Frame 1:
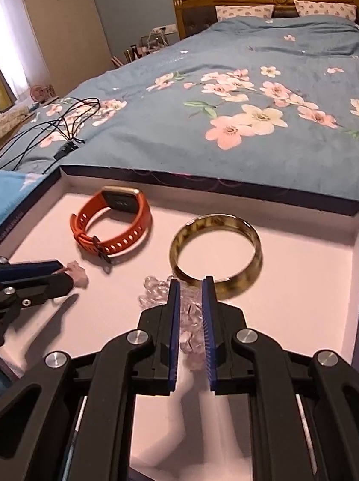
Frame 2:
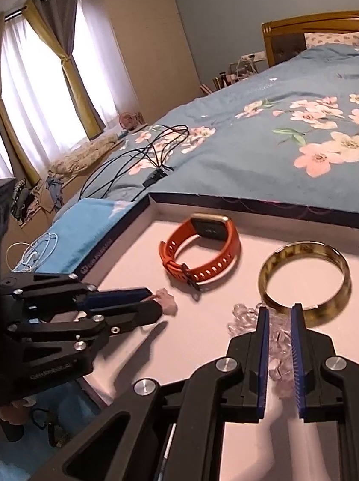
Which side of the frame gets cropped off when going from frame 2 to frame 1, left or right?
left
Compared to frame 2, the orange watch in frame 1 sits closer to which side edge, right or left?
left
